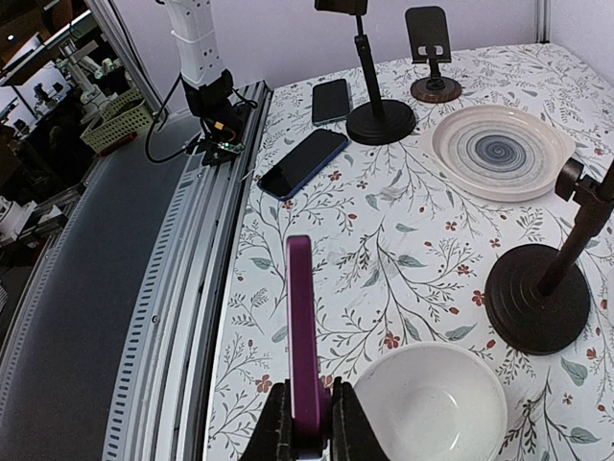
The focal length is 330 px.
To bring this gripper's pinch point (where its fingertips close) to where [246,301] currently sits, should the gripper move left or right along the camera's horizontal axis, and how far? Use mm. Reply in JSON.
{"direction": "left", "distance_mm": 73}

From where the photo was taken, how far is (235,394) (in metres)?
0.298

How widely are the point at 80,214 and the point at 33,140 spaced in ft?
9.894

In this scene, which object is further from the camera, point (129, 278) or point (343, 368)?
point (129, 278)

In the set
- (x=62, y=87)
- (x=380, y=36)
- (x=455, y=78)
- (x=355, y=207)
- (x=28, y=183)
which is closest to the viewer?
(x=355, y=207)

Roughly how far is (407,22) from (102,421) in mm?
732

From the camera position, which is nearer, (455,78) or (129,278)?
(129,278)

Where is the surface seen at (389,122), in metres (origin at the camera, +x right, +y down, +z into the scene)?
(0.124, -0.161, 0.469)

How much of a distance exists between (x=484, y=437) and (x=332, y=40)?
76.7cm

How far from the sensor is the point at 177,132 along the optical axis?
2.385 feet

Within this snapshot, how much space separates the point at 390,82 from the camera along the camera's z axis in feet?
1.893

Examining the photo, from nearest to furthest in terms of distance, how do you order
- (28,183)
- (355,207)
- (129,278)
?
(355,207) → (129,278) → (28,183)

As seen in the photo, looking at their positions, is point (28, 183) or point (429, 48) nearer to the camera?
point (429, 48)

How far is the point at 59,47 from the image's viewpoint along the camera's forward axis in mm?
663

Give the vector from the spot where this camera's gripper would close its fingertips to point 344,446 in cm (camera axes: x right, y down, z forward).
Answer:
(0.7, -0.5, -3.3)

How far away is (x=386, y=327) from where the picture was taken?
299 mm

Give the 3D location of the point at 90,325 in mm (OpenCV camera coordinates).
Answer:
(-339, 150, 418)

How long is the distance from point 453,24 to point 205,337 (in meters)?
0.792

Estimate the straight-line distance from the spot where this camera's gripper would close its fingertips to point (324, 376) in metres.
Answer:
0.211

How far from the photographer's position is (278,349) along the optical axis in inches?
12.50

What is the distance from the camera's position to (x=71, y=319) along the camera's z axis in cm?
44.2

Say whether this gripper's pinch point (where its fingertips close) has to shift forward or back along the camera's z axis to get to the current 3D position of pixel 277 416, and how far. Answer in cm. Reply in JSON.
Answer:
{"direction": "back", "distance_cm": 2.1}

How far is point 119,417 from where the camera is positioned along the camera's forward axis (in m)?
0.308

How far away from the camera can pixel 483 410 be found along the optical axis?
192mm

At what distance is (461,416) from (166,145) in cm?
74.9

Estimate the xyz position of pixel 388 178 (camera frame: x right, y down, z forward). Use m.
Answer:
(0.105, -0.067, 0.420)

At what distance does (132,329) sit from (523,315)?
0.458 meters
